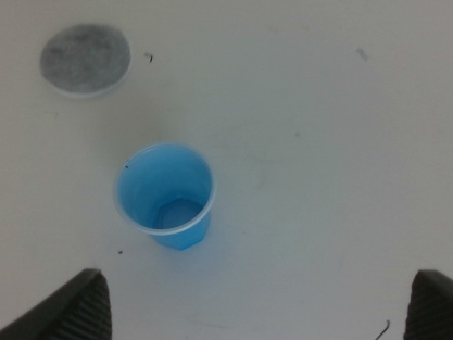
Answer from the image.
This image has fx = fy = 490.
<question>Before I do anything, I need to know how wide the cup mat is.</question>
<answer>~0.08 m</answer>
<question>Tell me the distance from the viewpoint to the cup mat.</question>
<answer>~0.46 m</answer>
